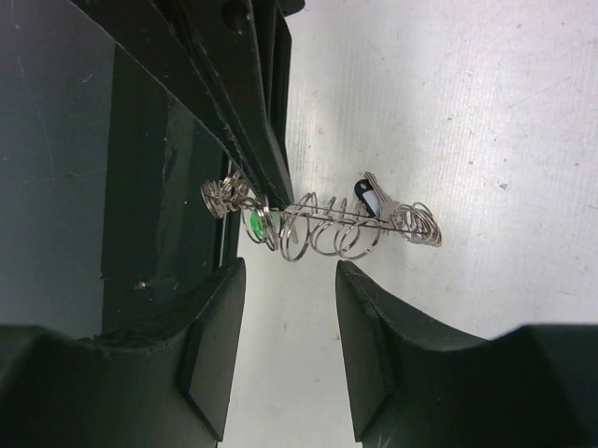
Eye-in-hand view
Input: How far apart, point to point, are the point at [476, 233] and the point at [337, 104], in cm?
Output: 15.9
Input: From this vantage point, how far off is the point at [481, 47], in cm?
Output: 28.7
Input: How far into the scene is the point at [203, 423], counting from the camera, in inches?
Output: 3.3
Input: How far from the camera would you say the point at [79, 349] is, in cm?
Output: 4.1
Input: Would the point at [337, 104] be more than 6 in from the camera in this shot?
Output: yes
